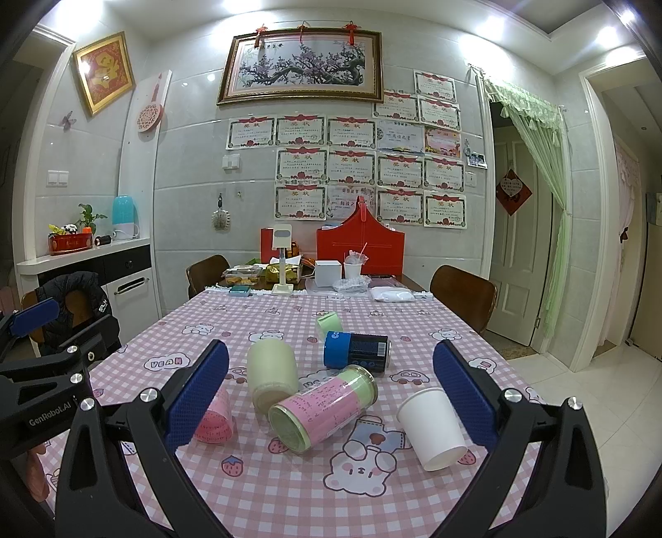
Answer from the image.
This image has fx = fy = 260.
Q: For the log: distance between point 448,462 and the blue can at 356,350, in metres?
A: around 0.241 m
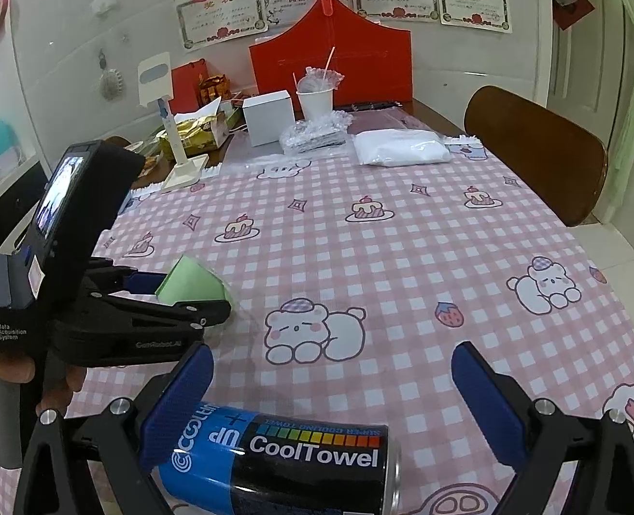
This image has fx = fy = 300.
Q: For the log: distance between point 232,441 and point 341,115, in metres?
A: around 0.491 m
